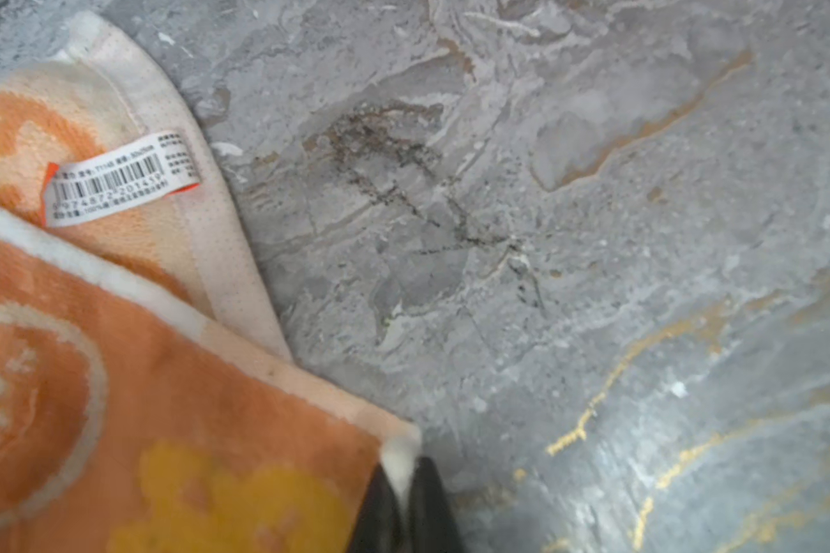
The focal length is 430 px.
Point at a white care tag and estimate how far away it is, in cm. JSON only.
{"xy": [120, 180], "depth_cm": 11.1}
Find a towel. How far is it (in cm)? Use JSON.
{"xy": [65, 446], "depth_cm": 9.7}
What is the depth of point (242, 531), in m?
0.094
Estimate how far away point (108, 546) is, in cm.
9.3
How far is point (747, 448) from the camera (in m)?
0.098
